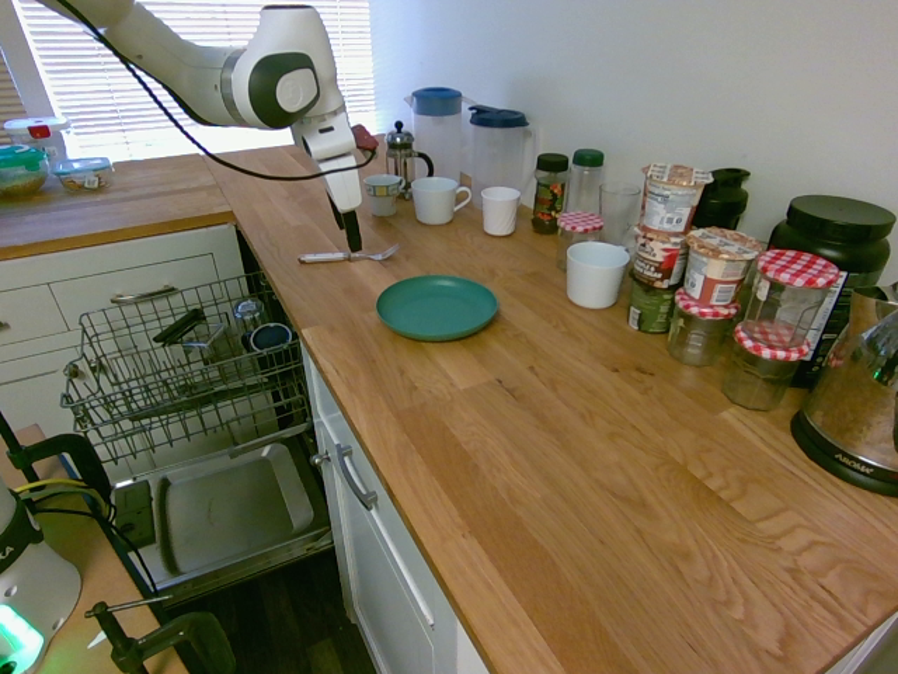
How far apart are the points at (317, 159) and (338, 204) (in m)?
0.066
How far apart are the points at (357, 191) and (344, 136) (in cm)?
7.5
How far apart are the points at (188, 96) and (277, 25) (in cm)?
14.4
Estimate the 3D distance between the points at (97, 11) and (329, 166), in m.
0.305
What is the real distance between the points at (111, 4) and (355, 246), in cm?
44.7
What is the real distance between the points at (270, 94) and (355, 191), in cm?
17.0
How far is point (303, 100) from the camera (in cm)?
68.7
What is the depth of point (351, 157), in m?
0.755
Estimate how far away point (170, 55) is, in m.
0.654
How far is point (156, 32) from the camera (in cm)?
62.9
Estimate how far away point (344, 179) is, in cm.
75.8
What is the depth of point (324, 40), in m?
0.711
